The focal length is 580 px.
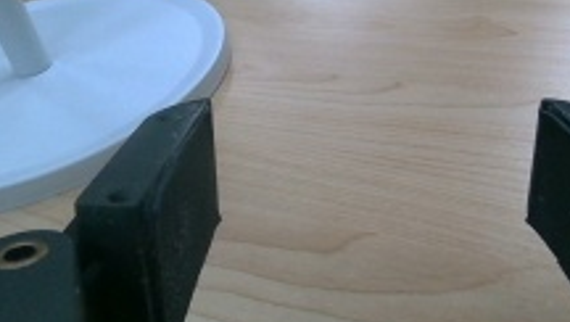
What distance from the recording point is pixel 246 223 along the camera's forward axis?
21.9 centimetres

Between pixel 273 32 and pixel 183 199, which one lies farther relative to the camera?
pixel 273 32

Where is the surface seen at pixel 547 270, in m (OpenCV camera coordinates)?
(0.084, 0.035, 0.178)

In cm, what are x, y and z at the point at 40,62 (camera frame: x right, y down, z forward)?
(-13.0, -5.4, 31.8)

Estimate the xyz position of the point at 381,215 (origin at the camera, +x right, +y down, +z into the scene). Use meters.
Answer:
(0.036, 0.020, 0.210)

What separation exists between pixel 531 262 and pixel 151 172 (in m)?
0.144

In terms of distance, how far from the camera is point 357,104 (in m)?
0.267

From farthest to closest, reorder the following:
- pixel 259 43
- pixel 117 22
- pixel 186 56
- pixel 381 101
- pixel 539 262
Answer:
pixel 117 22
pixel 259 43
pixel 186 56
pixel 381 101
pixel 539 262

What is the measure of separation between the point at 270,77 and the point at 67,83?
0.343ft

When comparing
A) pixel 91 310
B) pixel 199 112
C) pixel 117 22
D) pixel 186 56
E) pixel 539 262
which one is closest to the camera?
pixel 91 310

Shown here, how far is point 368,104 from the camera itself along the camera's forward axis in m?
0.266

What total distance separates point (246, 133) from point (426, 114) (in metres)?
0.082

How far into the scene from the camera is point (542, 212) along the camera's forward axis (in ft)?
0.336

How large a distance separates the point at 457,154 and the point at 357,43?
0.108 meters

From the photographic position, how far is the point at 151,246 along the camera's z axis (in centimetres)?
7.6

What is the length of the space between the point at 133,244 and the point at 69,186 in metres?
0.190

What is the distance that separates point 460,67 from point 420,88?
2.7 cm

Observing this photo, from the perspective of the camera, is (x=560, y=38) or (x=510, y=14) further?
(x=510, y=14)

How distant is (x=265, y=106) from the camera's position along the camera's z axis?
10.94 inches

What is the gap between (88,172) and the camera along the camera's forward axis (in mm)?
252

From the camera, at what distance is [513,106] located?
0.247 meters

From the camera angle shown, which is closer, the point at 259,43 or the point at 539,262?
the point at 539,262

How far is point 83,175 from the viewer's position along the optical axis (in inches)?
9.88
